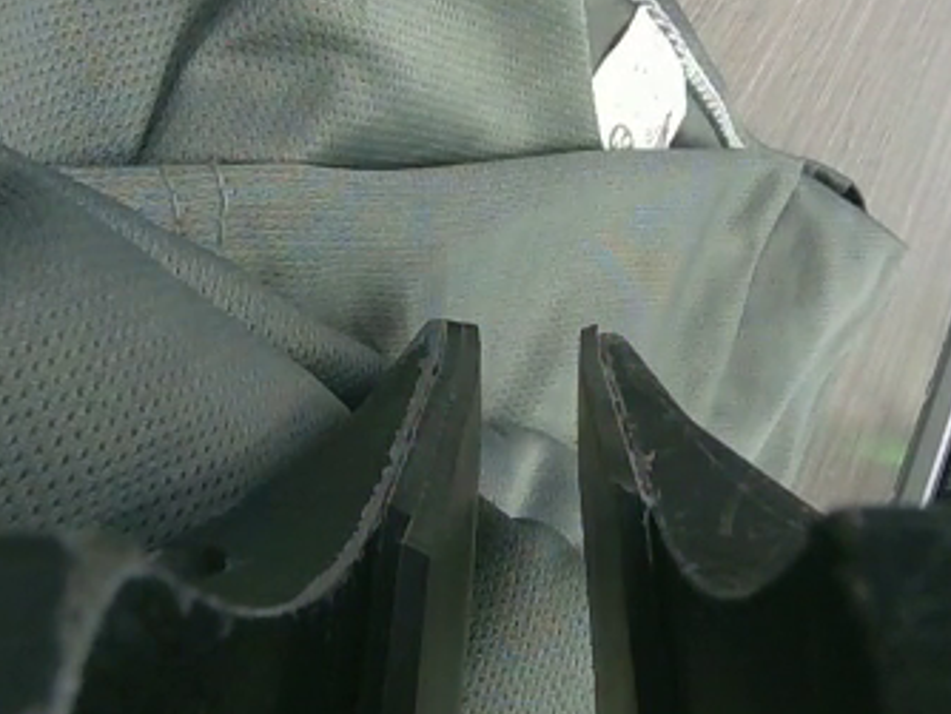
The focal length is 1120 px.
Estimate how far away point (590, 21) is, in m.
0.199
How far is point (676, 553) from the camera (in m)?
0.071
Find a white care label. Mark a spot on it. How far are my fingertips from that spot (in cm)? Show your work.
Where the fingertips would meet: at (521, 348), depth ≈ 14.9 cm
White care label: at (642, 98), depth ≈ 21.4 cm
Ahead = object depth − fingertip depth = 21.4 − 14.9 = 6.5 cm
Right of the fingertips ≈ 2.2 cm
Down from the fingertips ≈ -4.0 cm
Straight-line distance = √(ahead² + right² + down²) = √(6.5² + 2.2² + (-4.0)²) = 7.9 cm
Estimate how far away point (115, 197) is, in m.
0.117
